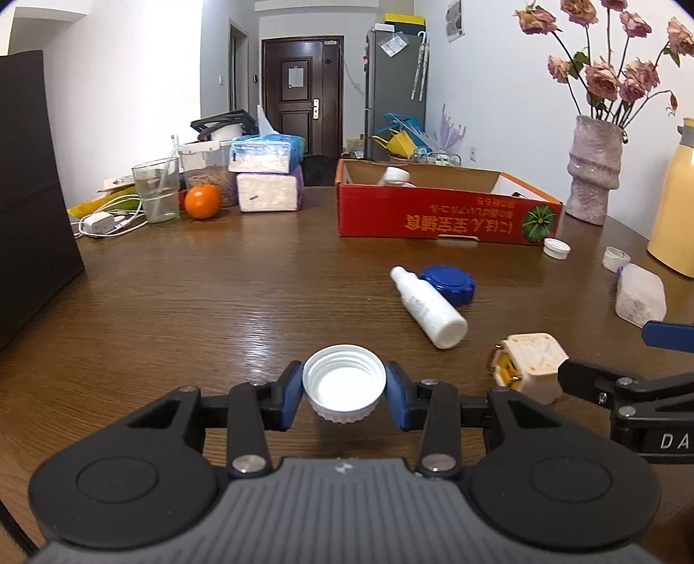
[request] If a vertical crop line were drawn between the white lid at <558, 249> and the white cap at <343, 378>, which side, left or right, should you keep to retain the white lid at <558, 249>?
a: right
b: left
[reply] a
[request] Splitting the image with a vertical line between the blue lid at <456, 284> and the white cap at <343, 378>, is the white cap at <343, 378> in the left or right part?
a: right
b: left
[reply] b
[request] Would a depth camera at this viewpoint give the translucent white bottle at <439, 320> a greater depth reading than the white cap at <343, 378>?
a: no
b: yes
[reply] b
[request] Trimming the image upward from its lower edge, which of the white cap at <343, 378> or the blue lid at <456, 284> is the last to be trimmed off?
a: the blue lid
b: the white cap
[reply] a
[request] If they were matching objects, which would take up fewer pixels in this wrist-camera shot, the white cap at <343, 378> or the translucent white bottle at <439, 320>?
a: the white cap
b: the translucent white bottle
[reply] b
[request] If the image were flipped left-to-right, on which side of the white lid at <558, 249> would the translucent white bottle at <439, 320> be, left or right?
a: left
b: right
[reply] b
